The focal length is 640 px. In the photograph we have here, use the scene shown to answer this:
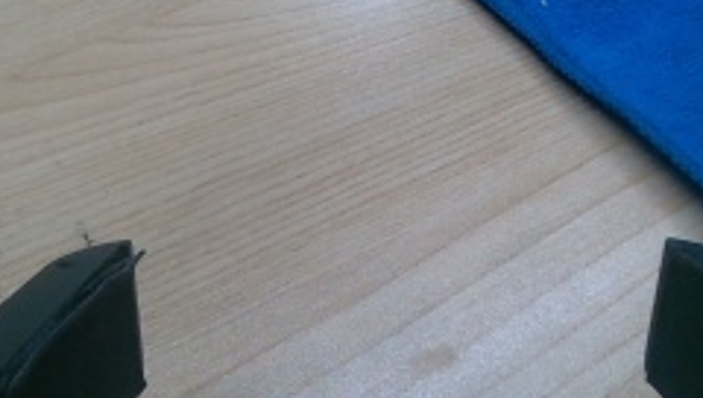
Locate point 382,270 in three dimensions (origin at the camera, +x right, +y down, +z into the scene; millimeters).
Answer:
(7, 16, 141)

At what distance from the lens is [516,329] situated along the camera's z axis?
134 millimetres

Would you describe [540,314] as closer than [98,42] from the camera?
Yes

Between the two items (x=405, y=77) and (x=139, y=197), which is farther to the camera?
(x=405, y=77)

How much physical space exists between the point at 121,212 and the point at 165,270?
0.066 feet

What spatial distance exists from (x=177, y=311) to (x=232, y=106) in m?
0.058

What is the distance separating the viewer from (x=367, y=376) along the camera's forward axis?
127mm

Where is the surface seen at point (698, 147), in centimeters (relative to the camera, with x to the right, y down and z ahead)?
(8.5, -1.2, 15.9)

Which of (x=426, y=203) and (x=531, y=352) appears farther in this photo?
(x=426, y=203)

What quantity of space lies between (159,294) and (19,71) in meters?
0.083

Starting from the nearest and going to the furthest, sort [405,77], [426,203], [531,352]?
[531,352] < [426,203] < [405,77]

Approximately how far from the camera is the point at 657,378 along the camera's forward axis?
3.76 inches

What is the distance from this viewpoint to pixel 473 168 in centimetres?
15.7

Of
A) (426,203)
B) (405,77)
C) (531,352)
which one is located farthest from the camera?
(405,77)

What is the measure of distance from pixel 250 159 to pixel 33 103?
0.062 meters

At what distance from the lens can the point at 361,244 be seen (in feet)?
0.473

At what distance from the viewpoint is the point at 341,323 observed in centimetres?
13.3

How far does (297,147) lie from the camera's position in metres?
0.160

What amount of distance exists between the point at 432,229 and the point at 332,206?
0.024 metres

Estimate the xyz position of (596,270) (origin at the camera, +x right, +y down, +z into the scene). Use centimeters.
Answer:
(5.4, 1.6, 14.2)

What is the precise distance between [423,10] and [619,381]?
115mm

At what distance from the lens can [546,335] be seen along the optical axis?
0.133 m

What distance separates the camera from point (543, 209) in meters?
0.151
